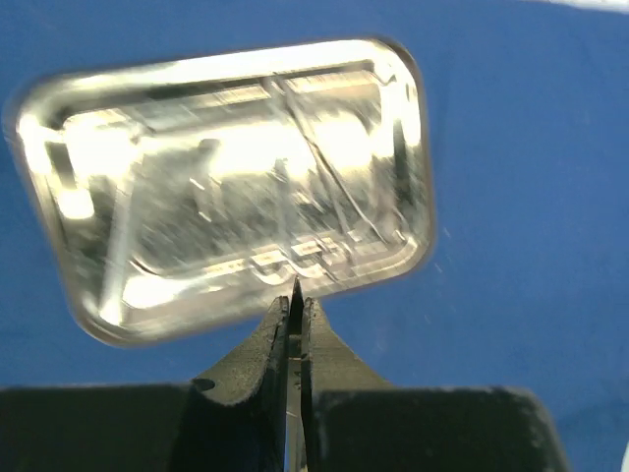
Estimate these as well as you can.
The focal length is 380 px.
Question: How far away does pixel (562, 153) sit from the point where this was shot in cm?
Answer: 31.2

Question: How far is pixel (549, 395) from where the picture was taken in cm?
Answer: 35.7

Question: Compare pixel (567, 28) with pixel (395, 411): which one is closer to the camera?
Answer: pixel (395, 411)

